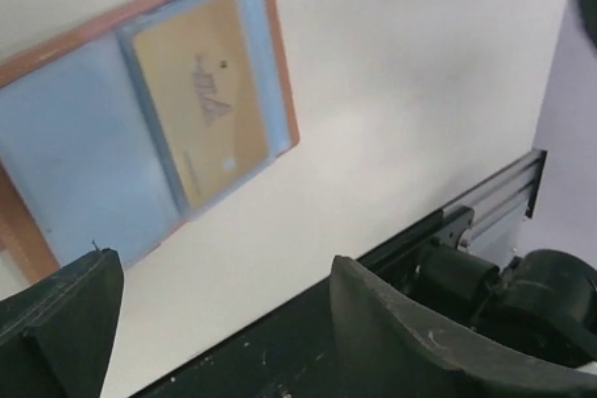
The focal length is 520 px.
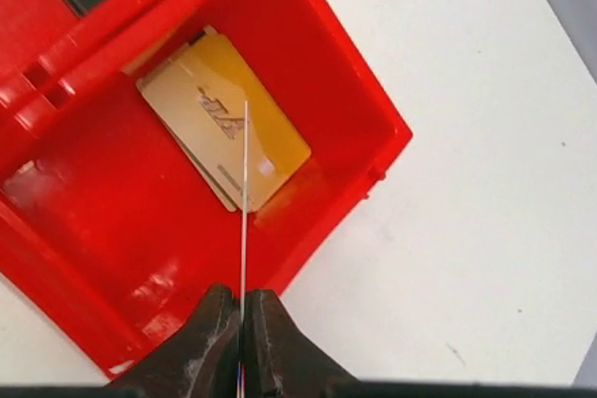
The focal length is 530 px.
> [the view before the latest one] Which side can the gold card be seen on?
left
